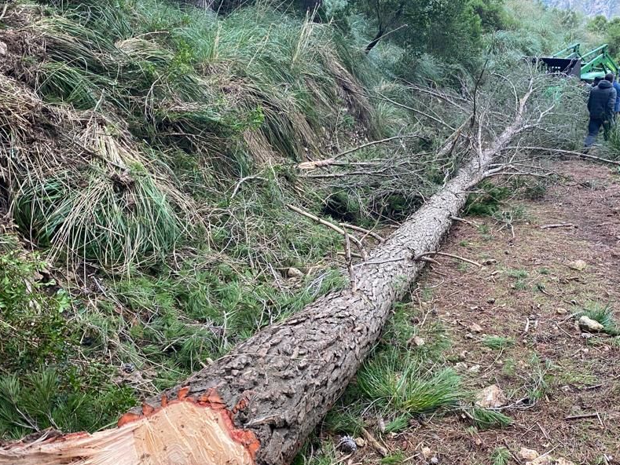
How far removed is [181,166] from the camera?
387cm

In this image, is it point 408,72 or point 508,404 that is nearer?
point 508,404

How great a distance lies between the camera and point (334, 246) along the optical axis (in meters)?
3.97

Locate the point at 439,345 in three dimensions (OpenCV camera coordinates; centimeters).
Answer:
(81, 71, 290)

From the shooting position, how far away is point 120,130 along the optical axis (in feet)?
11.7

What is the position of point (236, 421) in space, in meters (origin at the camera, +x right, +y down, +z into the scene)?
(-0.26, 0.67, 1.68)

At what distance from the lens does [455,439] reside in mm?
2189

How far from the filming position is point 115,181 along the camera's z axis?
3.15 metres

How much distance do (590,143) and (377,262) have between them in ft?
23.1

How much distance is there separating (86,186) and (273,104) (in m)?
2.60

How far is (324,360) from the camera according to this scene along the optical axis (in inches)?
86.9

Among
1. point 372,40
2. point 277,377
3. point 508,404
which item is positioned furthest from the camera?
point 372,40

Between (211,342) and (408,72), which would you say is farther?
(408,72)

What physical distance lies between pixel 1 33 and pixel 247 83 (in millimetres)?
2248

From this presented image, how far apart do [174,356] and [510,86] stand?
754 centimetres

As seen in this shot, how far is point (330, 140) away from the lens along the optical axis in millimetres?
6077

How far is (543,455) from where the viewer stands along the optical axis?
2066 millimetres

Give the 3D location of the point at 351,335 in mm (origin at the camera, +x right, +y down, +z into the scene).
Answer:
(223, 546, 2489)

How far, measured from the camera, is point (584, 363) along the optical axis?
2.68 metres

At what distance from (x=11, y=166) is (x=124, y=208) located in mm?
645

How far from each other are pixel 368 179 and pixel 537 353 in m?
2.79

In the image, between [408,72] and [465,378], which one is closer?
[465,378]

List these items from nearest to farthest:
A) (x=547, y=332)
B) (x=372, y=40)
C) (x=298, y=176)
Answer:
1. (x=547, y=332)
2. (x=298, y=176)
3. (x=372, y=40)
